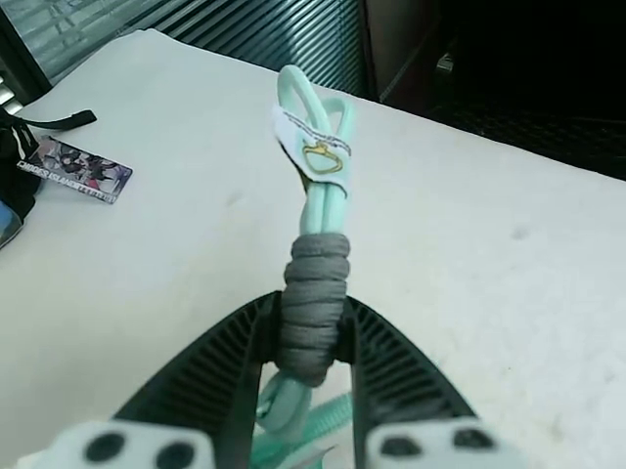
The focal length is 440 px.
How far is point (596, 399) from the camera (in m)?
0.314
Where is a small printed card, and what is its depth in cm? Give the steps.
Position in the image: (79, 168)
Edge pixels: (68, 186), (82, 150)
Apparent span = sqrt((82 - 68)^2 + (186 - 150)^2) = 39 px
True span ≈ 4.0 cm
Distance = focal length * true span / apparent span = 440 * 4.0 / 39 = 45.1 cm
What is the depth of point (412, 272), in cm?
38.0
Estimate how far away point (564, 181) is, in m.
0.413
